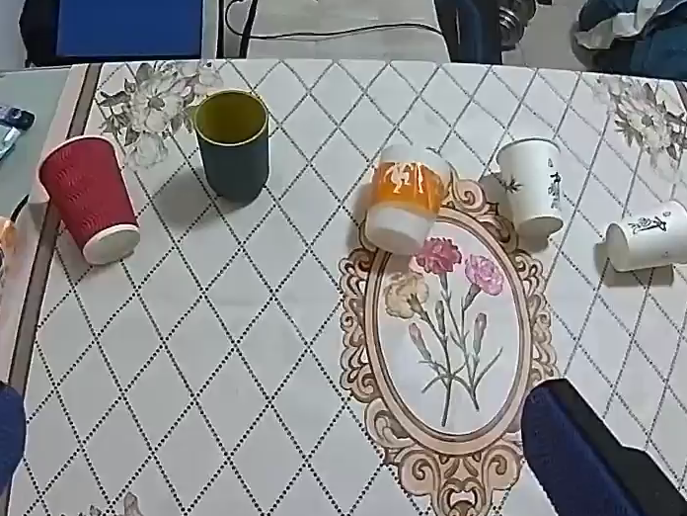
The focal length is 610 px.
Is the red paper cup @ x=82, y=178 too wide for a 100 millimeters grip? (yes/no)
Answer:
No.
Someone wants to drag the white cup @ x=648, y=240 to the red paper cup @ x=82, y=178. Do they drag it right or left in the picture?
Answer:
Left.
